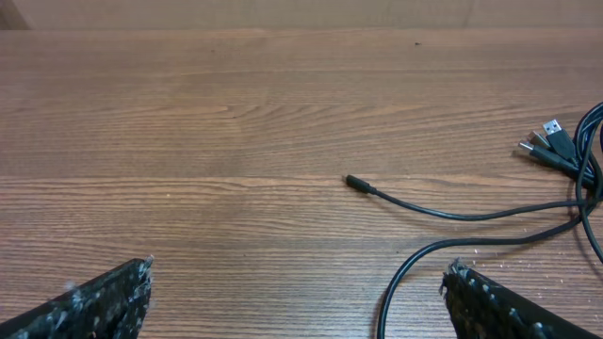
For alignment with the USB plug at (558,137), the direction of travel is right.
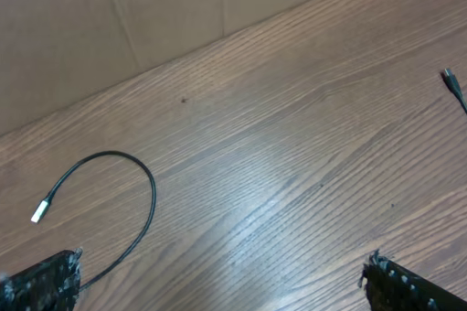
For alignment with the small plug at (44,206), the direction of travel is left.
